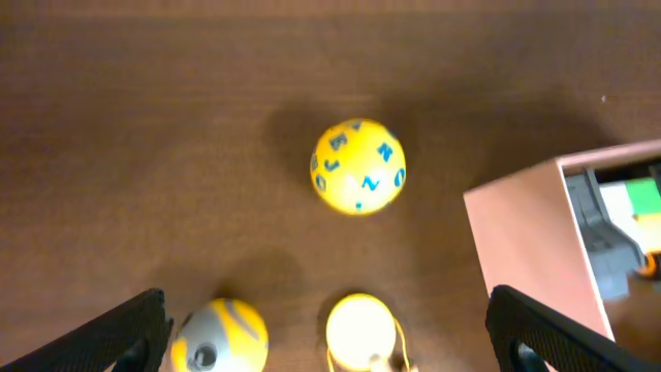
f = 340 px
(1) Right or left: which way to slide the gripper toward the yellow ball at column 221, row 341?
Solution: Should be left.
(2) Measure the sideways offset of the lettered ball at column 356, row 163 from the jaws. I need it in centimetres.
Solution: Something like 1.7 centimetres to the right.
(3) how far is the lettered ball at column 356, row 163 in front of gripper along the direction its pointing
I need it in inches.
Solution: It's 5.1 inches.
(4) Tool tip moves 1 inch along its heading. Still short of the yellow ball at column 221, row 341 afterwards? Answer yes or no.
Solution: Yes
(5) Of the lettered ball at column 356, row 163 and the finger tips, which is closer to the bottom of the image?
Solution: The finger tips are nearer the bottom of the image than the lettered ball at column 356, row 163.
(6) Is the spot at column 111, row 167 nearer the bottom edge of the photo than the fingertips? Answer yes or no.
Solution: No.
